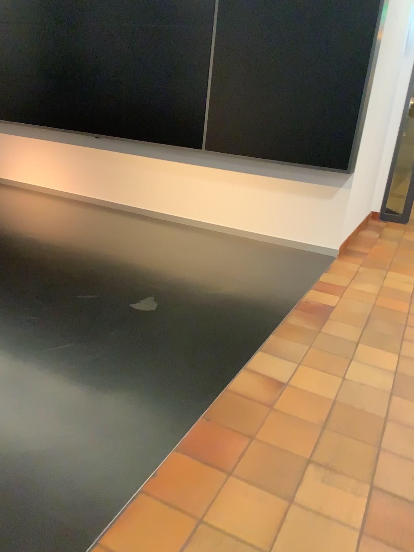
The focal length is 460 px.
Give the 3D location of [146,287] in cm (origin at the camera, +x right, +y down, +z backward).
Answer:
(-45, 13, -349)

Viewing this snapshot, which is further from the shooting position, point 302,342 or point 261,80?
point 261,80

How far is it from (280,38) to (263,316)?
105 inches

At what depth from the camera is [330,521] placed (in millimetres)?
1606

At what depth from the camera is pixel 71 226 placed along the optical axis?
15.9 feet

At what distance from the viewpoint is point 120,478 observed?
1.69 metres

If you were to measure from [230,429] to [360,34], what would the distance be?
3.50 meters

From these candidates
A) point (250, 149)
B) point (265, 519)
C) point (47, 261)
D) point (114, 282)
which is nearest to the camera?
point (265, 519)

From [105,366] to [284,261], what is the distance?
2461 millimetres

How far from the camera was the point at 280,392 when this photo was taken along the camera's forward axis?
91.7 inches

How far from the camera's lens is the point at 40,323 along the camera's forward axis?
2.77 metres

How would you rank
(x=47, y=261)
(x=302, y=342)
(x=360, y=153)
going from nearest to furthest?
(x=302, y=342), (x=47, y=261), (x=360, y=153)

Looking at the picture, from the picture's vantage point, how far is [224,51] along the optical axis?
4453 millimetres

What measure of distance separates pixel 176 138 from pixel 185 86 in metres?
0.53

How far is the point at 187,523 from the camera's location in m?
1.54

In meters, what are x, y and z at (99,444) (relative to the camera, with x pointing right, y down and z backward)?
(-0.43, 0.71, -1.85)

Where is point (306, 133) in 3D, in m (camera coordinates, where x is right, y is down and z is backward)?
(0.94, -1.28, -4.30)

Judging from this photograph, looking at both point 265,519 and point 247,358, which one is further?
point 247,358

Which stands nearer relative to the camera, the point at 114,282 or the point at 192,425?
the point at 192,425

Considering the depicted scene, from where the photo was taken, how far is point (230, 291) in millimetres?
3576

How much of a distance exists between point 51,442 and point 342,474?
1.17m

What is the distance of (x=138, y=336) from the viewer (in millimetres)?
2738

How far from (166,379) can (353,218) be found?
3.16 metres
